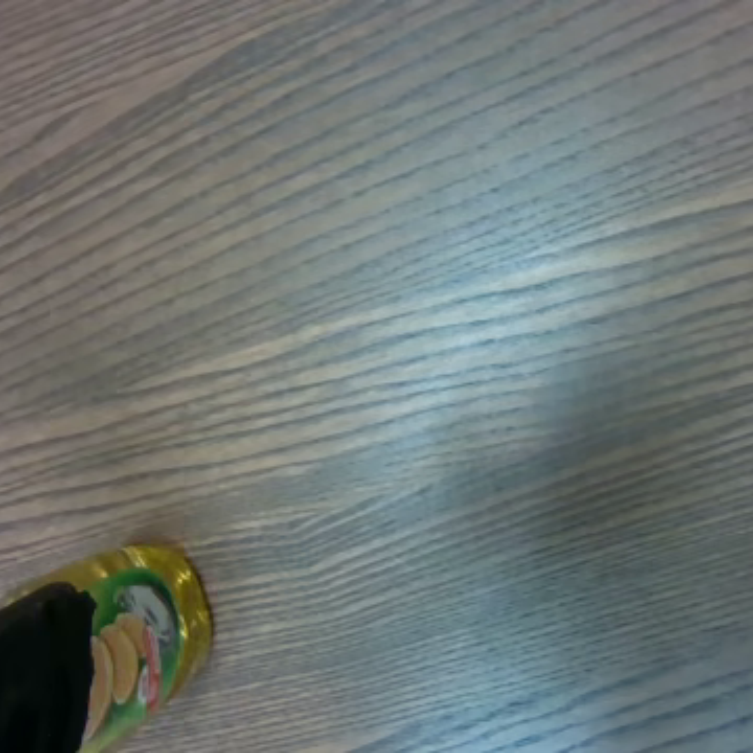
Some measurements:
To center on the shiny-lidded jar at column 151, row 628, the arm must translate left.
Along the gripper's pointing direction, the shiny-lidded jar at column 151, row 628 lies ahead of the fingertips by 111 millimetres.
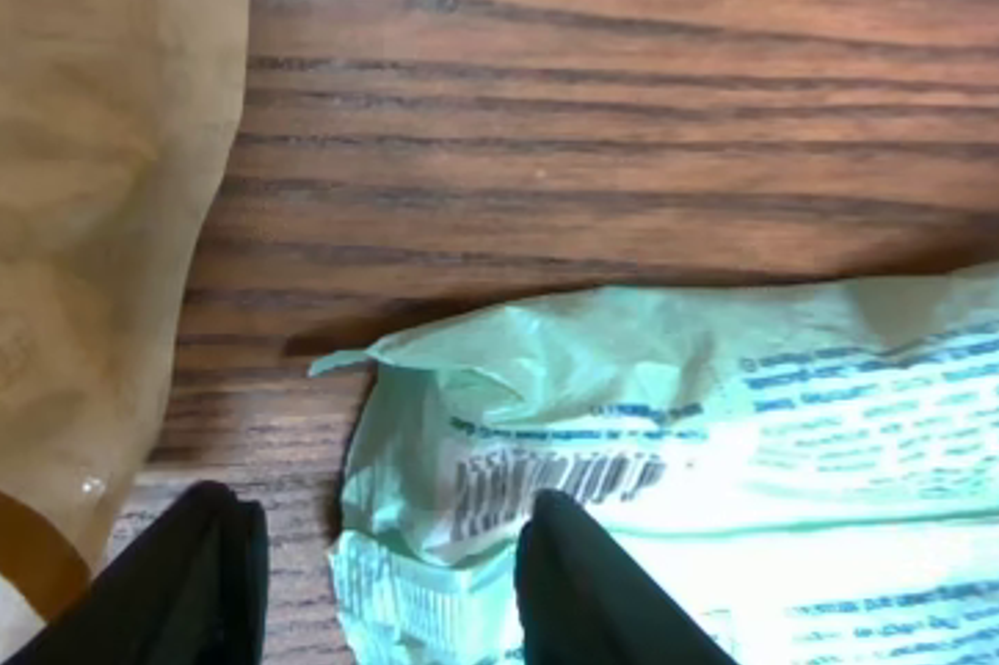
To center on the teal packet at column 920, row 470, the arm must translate right.
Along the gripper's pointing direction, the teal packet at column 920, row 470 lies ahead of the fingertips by 10 millimetres.
